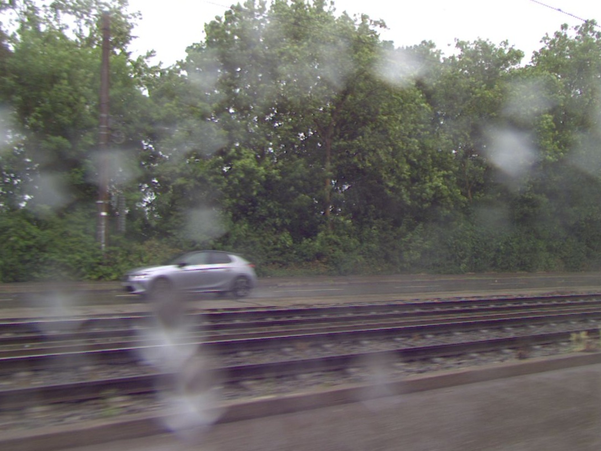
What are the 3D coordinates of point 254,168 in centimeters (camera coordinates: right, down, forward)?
(-231, -274, 2710)

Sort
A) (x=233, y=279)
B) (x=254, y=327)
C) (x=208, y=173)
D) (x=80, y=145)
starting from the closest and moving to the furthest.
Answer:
(x=254, y=327) < (x=233, y=279) < (x=80, y=145) < (x=208, y=173)

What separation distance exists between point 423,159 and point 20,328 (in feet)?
91.7

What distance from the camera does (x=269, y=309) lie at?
36.4 feet

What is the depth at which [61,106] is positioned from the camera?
2367cm

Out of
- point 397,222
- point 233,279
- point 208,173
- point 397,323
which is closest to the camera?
point 397,323

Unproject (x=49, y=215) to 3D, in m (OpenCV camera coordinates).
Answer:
(-11.00, -0.41, 23.67)

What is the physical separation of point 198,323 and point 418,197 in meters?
25.9

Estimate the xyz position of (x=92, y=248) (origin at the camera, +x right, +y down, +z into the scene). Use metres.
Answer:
(-9.15, 0.99, 23.68)

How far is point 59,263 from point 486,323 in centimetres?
1870

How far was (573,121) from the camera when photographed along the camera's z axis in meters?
40.2

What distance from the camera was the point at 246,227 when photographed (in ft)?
91.1

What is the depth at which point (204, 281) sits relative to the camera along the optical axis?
16.2 metres

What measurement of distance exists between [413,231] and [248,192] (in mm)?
11220

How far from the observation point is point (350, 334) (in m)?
8.43

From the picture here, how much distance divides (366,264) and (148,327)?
24423 mm

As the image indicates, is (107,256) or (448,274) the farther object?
(448,274)

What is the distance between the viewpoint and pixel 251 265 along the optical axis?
1704 centimetres

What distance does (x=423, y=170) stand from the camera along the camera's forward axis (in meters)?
33.5

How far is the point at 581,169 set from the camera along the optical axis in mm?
47141

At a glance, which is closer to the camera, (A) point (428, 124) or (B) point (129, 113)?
(B) point (129, 113)

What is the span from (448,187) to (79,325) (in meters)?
28.6
